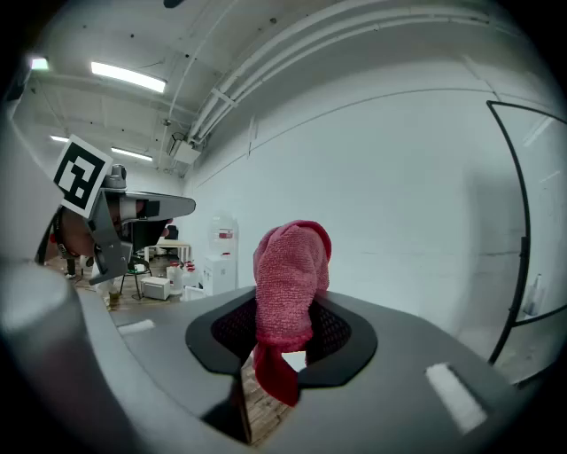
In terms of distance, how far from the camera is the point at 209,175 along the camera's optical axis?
229.5cm

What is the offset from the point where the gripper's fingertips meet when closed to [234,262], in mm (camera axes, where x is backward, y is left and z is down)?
(-1302, 554, 386)

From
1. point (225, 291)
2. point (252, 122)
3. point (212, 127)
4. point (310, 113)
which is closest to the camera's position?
point (310, 113)

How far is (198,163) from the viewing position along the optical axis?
9.911 ft

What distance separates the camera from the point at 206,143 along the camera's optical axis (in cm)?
270.8

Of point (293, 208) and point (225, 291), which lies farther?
point (225, 291)

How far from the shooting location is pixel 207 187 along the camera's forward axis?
90.80 inches

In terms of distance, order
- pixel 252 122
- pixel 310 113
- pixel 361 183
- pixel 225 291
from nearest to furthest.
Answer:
pixel 361 183 → pixel 310 113 → pixel 225 291 → pixel 252 122

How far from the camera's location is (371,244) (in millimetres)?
662

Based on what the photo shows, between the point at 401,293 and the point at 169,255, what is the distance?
18.346ft

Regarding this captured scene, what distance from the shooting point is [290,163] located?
1088 mm

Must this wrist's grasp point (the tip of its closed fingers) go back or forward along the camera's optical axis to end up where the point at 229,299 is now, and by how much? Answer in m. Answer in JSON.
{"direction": "back", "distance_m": 0.029}

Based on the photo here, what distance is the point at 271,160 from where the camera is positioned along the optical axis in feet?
4.08

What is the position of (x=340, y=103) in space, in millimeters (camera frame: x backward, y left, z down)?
(-822, -454, -976)

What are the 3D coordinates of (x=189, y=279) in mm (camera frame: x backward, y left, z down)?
(-1681, 1439, 848)

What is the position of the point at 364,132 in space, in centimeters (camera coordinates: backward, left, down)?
(-71.5, -53.3, -60.7)

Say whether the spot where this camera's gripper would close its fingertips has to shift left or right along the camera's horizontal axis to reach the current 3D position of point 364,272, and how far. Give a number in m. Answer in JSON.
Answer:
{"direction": "right", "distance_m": 0.457}

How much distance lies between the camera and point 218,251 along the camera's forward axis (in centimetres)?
135.8

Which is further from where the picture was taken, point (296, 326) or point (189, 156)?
point (189, 156)

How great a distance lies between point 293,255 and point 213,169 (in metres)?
2.65

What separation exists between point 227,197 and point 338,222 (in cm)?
150.5

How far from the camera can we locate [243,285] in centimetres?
131.8

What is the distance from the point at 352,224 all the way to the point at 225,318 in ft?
2.65

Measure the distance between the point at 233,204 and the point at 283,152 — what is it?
34.38 inches

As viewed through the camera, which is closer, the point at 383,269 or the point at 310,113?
the point at 383,269

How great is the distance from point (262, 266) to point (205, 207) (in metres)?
2.60

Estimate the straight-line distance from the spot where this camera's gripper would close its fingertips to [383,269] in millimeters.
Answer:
757
